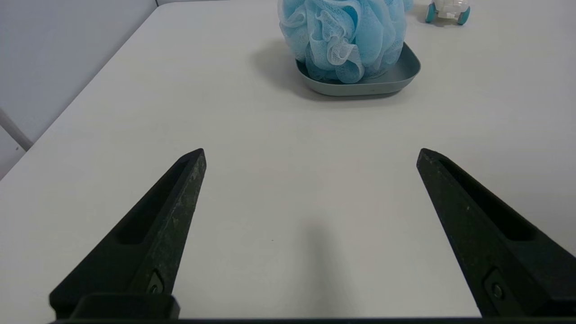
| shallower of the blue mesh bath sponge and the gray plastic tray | blue mesh bath sponge |
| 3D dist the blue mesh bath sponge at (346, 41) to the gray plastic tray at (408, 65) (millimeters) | 104 |
